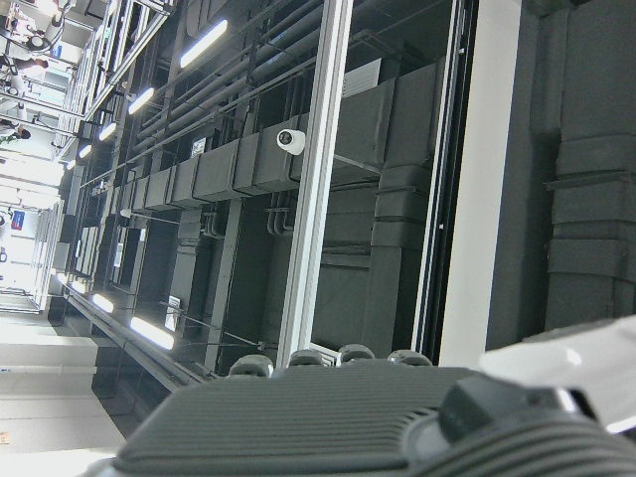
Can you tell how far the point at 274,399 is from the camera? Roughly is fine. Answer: 0.10 metres.
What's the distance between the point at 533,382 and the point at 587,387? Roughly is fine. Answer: 0.01 metres.
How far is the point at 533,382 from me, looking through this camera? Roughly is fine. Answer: 0.08 metres.
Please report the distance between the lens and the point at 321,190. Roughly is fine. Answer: 1.18 metres.
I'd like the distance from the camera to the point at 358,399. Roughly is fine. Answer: 0.10 metres.
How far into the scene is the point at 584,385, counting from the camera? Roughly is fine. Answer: 0.08 metres.
